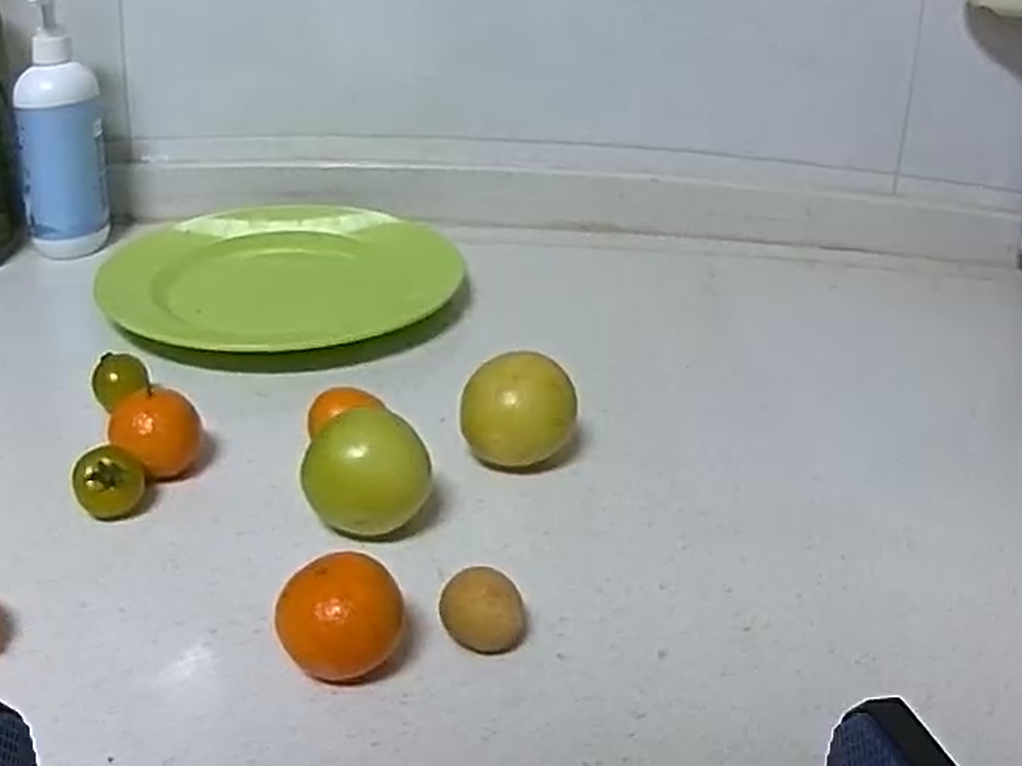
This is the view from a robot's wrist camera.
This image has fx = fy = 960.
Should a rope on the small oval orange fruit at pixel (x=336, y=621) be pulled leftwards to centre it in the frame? no
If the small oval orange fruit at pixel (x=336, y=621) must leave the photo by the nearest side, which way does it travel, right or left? left
